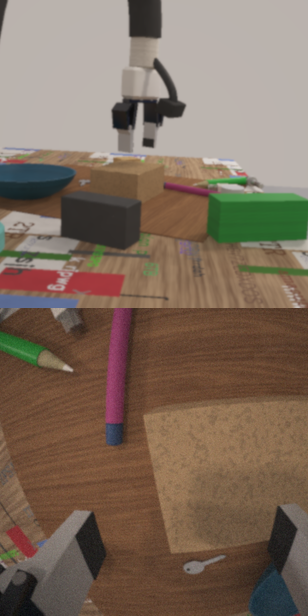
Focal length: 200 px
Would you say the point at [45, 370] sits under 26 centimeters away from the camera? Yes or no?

yes

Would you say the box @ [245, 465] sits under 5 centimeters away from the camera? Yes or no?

no

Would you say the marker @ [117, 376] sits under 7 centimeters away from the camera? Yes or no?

no

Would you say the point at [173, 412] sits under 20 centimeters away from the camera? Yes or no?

yes

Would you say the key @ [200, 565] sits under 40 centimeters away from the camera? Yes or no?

yes

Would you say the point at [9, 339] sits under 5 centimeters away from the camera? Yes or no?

no

